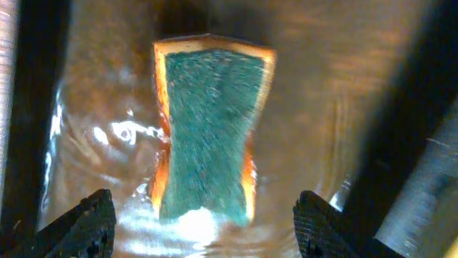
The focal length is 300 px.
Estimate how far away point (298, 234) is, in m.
0.09
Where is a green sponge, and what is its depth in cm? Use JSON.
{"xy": [213, 70], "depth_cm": 12.7}
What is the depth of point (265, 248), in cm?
20.1
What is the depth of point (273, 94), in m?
0.16
